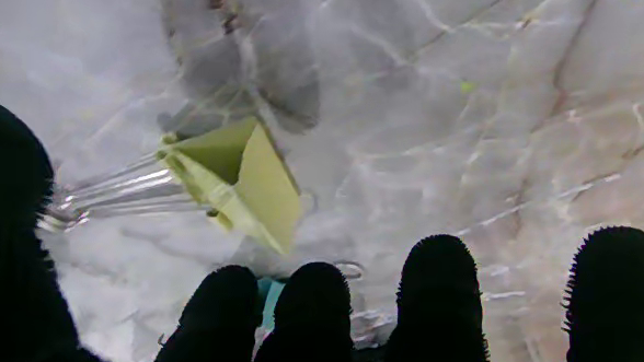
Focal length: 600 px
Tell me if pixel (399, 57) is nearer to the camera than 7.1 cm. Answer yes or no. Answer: no
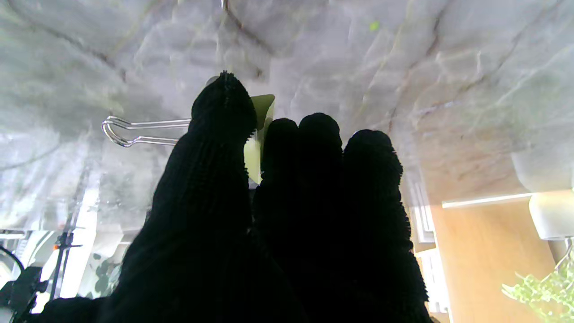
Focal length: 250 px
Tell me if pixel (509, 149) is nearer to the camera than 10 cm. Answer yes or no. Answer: no
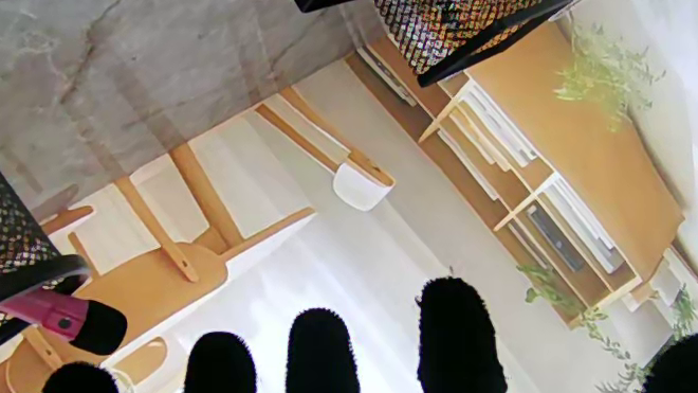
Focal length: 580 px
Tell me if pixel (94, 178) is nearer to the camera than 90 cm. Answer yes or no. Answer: yes
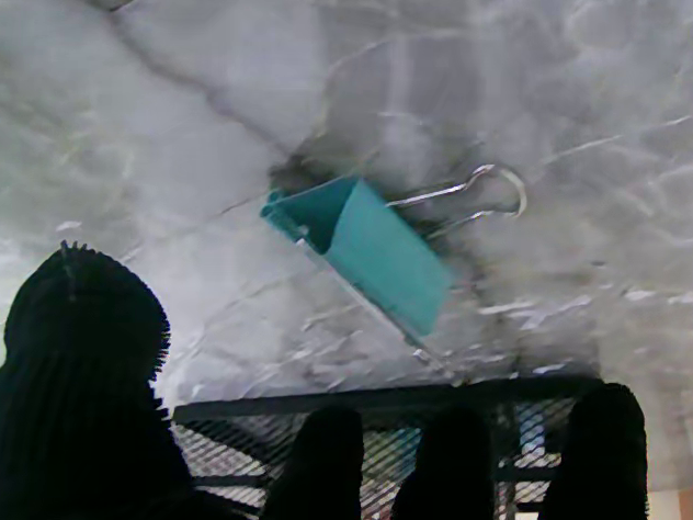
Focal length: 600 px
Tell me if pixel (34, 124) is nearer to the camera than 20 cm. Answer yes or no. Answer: yes
